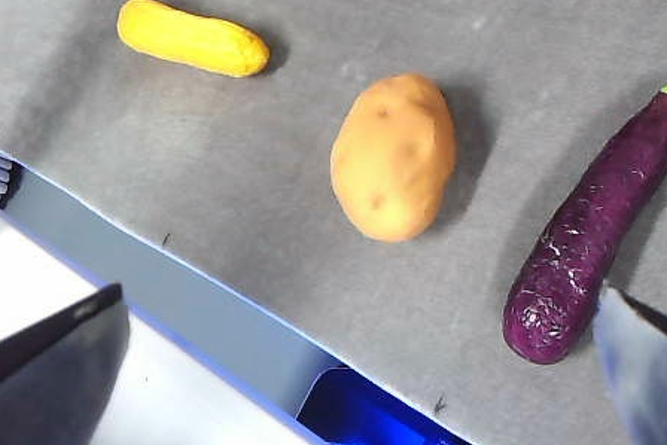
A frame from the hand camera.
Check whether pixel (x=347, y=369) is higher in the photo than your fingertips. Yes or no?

No

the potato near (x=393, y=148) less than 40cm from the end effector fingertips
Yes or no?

Yes

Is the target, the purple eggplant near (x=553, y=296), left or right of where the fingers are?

Right

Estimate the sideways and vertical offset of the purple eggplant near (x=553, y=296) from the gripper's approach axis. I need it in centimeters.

8.7cm right, 9.3cm down

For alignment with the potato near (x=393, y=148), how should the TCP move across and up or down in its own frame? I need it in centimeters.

1.5cm right, 4.0cm down

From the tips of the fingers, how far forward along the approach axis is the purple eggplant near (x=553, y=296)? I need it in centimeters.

15.1cm

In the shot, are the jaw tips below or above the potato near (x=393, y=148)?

Below

